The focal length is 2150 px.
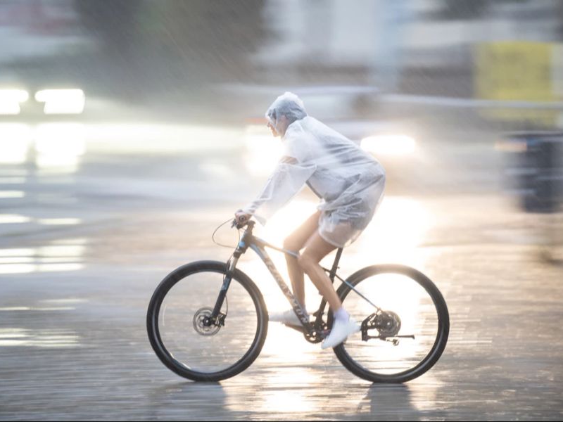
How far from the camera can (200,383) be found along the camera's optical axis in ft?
42.2

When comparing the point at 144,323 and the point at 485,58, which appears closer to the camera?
the point at 144,323

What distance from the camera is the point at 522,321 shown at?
1605 cm

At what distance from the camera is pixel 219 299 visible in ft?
42.4

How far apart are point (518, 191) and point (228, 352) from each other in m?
13.1

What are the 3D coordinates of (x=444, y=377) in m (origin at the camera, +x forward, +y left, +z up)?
(13.04, -0.99, -1.01)

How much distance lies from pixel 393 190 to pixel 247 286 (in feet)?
62.4

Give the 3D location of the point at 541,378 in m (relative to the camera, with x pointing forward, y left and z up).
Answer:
(12.97, -1.57, -1.01)

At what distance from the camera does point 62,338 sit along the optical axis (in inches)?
587

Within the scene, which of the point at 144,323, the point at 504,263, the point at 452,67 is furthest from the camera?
the point at 452,67

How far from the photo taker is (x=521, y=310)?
662 inches

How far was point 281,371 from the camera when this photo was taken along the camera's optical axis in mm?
13234

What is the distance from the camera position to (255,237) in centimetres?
1273

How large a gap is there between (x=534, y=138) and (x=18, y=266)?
6.82 metres

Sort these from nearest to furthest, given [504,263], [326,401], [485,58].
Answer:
[326,401]
[504,263]
[485,58]

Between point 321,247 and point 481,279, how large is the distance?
6703 millimetres

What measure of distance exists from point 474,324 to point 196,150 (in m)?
32.1

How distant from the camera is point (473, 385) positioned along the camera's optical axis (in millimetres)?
12649

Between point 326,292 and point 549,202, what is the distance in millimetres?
11919

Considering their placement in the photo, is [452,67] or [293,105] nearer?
[293,105]

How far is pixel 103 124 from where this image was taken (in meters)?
62.2

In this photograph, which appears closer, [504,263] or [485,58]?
[504,263]

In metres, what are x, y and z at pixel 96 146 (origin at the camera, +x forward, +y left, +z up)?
(47.97, 4.12, 1.44)
